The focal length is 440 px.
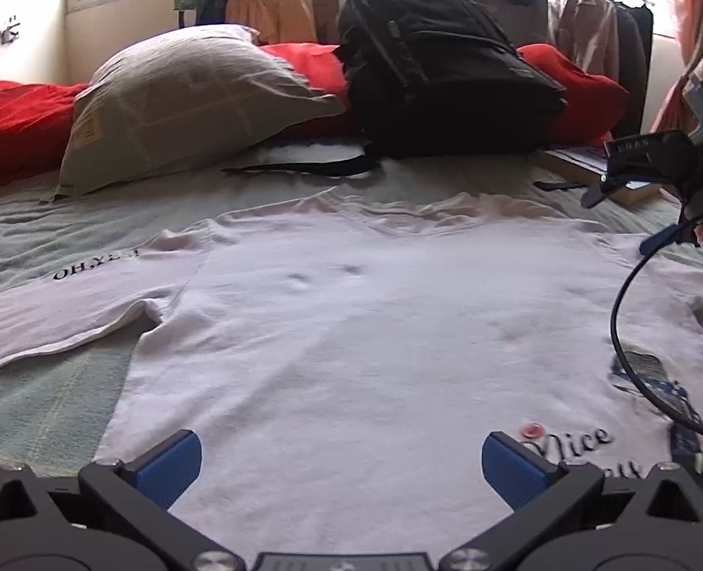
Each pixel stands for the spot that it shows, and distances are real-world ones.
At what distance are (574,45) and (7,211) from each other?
2.128m

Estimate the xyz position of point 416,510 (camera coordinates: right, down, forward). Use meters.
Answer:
(0.029, 0.100, 0.174)

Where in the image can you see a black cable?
(614, 321)

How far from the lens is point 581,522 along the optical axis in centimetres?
7.4

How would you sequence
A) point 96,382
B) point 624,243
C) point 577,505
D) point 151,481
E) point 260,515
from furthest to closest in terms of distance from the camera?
point 624,243, point 96,382, point 260,515, point 151,481, point 577,505

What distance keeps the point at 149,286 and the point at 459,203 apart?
322 mm

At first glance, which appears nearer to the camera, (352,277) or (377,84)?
(352,277)

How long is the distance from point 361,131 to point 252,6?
1.241 m

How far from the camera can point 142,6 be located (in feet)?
5.974

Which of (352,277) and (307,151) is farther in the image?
(307,151)

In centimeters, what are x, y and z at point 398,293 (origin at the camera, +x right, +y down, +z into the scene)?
(3.4, 0.6, 31.8)

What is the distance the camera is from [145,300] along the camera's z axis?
0.929ft

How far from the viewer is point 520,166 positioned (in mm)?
649

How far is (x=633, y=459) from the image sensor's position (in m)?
0.193

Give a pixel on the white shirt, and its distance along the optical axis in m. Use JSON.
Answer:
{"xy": [377, 348], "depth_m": 0.267}

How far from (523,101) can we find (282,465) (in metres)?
0.612

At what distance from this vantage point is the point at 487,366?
0.840ft

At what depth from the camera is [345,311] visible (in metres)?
0.296

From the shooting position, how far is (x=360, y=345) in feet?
0.883
